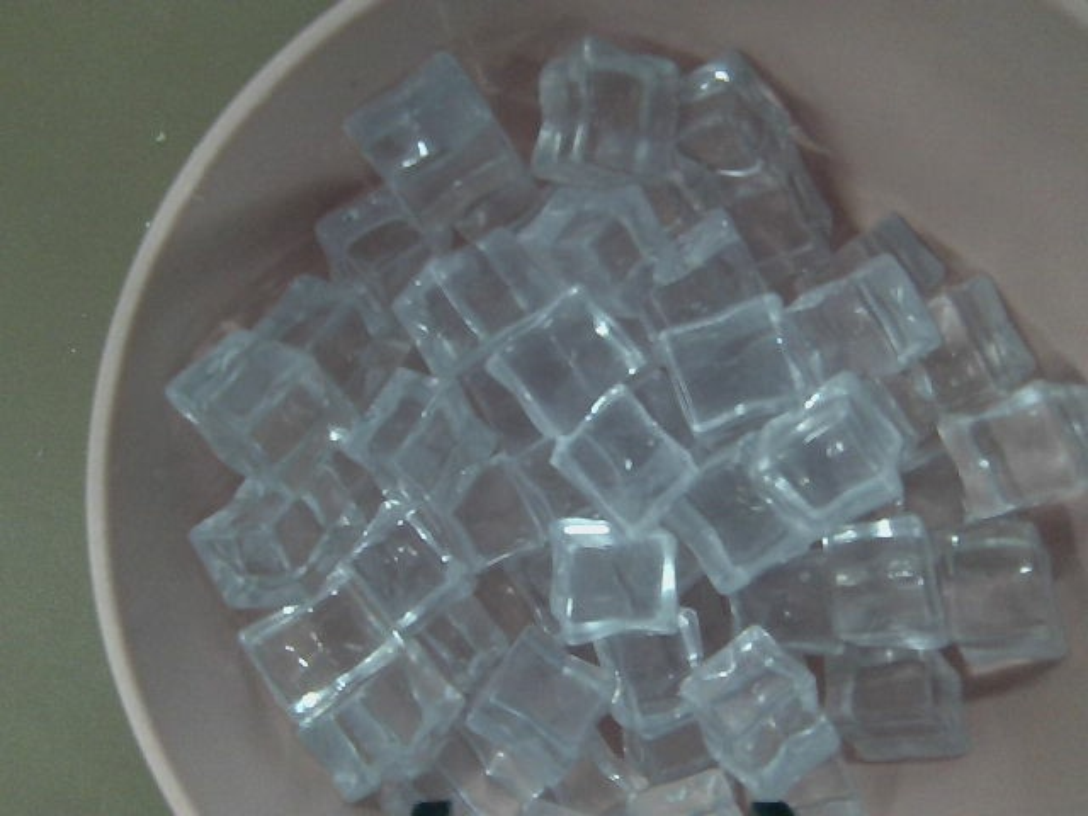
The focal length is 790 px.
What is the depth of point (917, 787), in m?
0.169
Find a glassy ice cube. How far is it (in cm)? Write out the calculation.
Location: (429, 135)
Edges: (396, 88), (493, 227)
Size in pixels = √((493 - 396)² + (227 - 88)²) = 169 px
Physical size ≈ 3.1 cm
Depth = focal length · physical size / size in pixels = 790 · 3.1 / 169 = 14.5 cm
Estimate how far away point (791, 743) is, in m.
0.165
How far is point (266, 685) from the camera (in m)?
0.151
